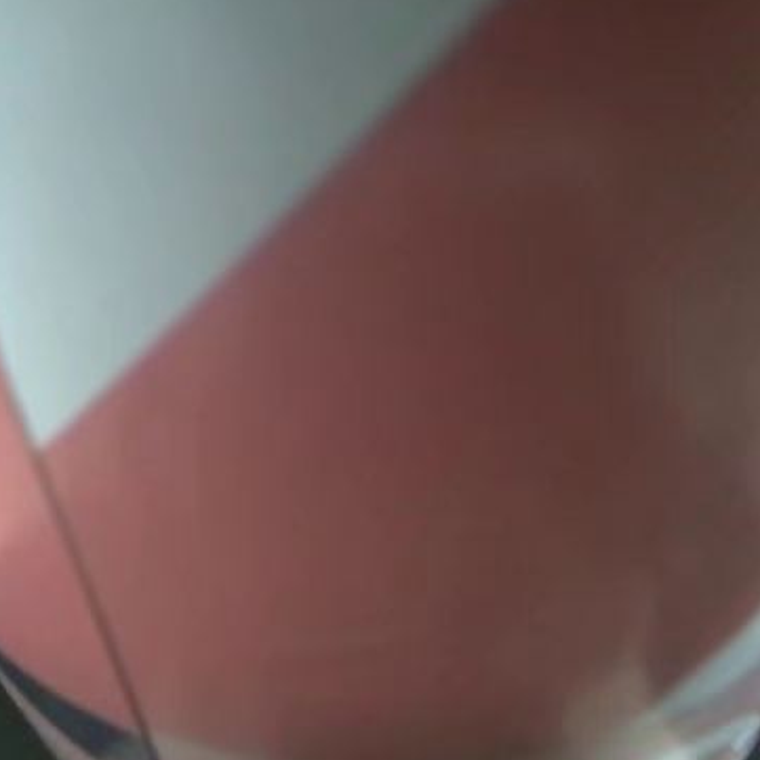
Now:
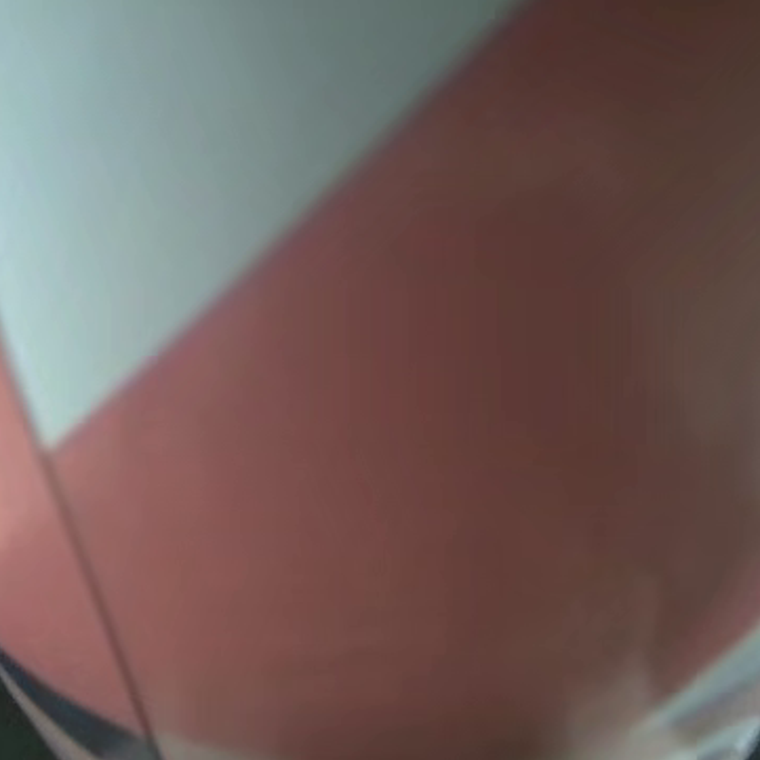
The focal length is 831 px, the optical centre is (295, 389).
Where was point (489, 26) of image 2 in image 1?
moved
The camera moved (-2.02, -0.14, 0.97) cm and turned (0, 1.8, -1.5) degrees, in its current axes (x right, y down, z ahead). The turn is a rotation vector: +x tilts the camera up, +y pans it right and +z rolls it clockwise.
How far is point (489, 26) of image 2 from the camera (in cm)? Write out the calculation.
In image 1: it moved, so can't triangulate
Depth by eye ~ 3.8 cm
